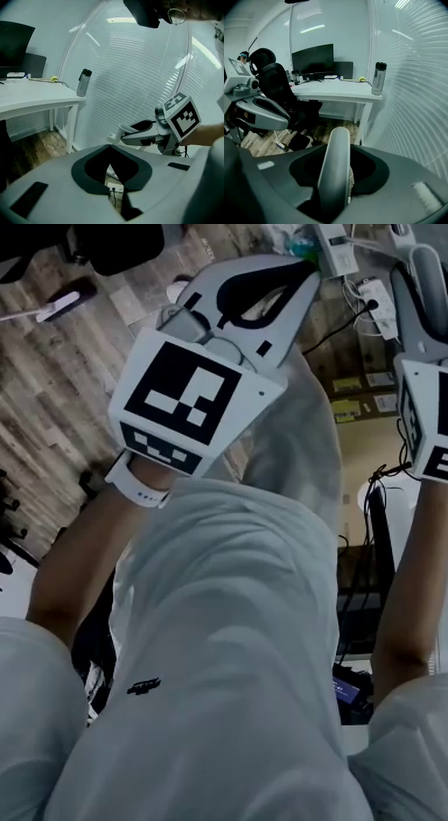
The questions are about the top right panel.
Compute the norm of the vector from the dark bottle @ (378, 79) to point (340, 53).
A: 0.72 m
B: 0.50 m
A
i need the depth for the white desk @ (339, 94)
A: 0.24 m
B: 0.42 m
C: 1.36 m
D: 0.76 m
B
From the camera's point of view, is point (346, 73) more than 0.4 m away?
A: No
B: Yes
B
How far from point (392, 126) is the white desk @ (339, 94)?
A: 0.39 m
B: 0.21 m
A
